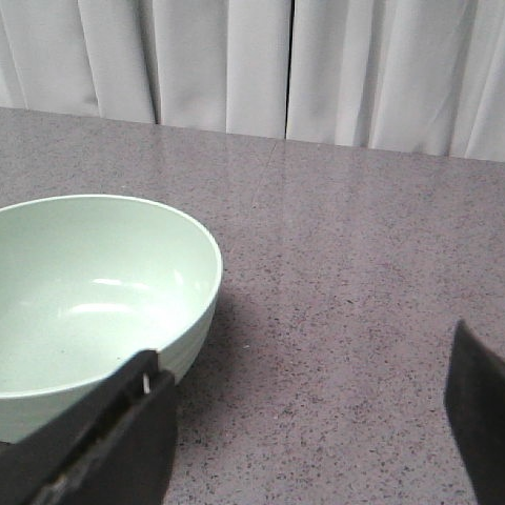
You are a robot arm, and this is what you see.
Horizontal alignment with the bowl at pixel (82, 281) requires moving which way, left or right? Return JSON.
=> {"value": "left"}
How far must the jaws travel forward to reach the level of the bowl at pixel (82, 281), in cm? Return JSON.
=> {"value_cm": 28.3}
